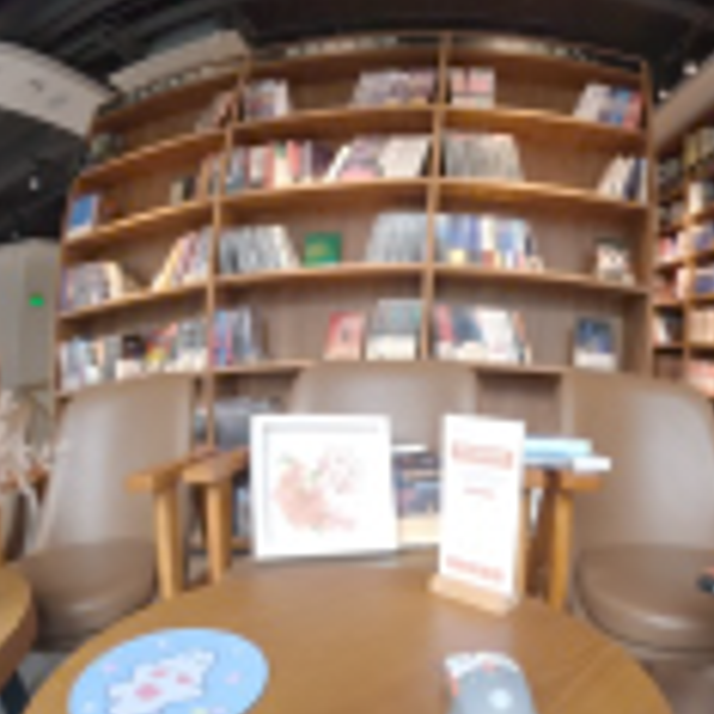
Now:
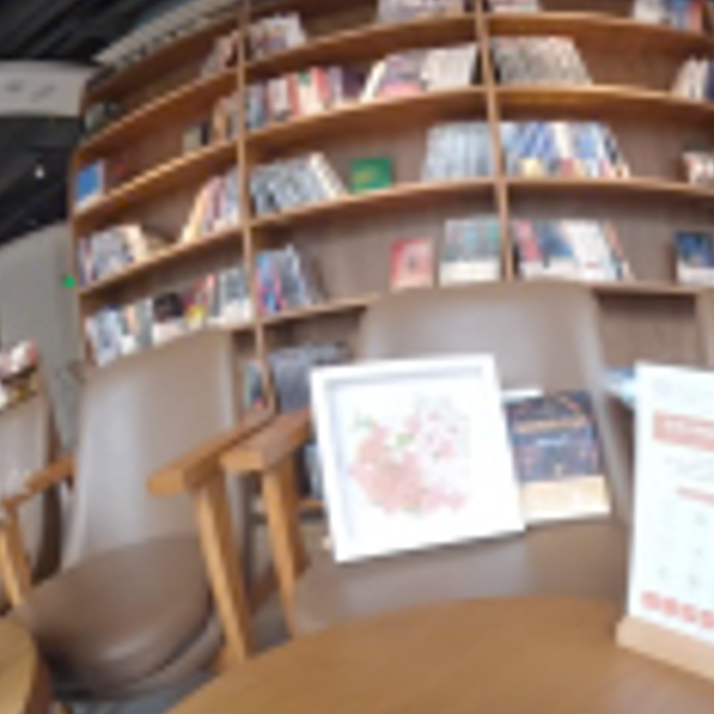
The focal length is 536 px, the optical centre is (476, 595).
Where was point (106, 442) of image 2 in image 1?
[80, 453]
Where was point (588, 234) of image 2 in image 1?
[497, 320]
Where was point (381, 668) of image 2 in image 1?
[279, 595]
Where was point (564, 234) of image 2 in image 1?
[476, 319]
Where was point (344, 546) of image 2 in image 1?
[263, 547]
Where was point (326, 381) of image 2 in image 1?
[262, 425]
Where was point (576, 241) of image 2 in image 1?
[486, 325]
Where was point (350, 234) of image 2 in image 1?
[297, 302]
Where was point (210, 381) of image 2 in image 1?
[172, 414]
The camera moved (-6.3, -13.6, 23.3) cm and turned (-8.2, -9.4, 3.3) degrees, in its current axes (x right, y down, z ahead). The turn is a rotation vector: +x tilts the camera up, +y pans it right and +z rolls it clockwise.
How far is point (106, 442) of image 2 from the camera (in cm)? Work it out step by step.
In image 1: (80, 453)
Lens distortion: too large to triangulate
Depth ~ 91.6 cm
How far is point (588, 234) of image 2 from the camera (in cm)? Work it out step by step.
In image 1: (497, 320)
Lens distortion: too large to triangulate
Depth ~ 140.5 cm
